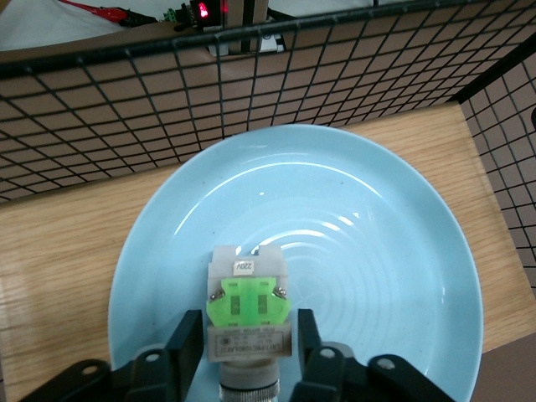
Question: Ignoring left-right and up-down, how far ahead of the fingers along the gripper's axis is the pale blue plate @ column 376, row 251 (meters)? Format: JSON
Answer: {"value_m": 0.023}

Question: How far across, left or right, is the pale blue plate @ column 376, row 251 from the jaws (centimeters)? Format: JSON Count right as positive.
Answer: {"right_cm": 7.0}

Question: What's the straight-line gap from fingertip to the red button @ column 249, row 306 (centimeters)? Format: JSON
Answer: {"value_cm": 3.1}

